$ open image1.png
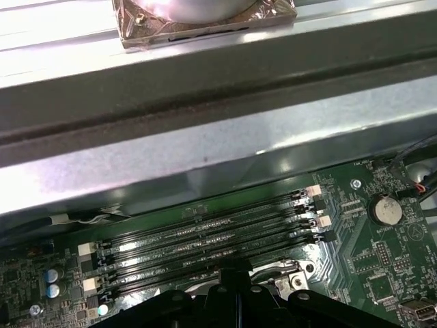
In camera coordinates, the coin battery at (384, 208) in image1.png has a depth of 19.3 cm.
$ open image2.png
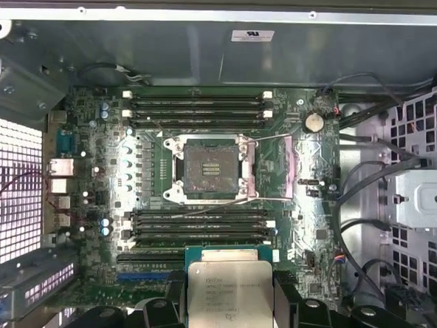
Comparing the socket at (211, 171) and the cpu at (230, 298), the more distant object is the socket.
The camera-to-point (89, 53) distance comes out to 24.5 cm.
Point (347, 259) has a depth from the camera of 33.4 cm.
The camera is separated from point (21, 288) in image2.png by 20.9 cm.
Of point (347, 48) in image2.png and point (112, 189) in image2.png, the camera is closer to point (347, 48) in image2.png.
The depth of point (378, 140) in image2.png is 34.4 cm.
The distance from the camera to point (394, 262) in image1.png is 19.2 cm.
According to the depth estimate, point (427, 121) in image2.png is 28.3 cm from the camera.
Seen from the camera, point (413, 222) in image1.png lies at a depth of 19.9 cm.
